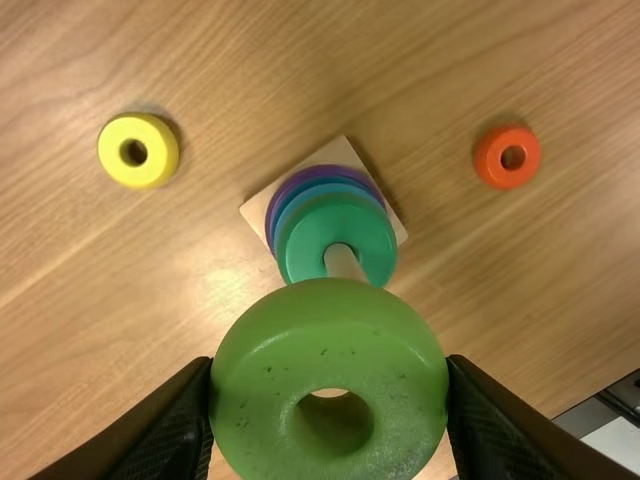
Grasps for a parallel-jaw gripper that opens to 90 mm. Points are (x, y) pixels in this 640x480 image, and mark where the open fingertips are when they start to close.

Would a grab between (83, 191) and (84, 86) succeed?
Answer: No

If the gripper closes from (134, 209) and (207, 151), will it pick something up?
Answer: No

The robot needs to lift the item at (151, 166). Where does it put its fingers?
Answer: [[134, 96], [155, 201]]

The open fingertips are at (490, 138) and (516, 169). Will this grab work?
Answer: No

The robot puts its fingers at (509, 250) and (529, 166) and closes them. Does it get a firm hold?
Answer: No

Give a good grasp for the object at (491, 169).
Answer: [[491, 201], [509, 111]]

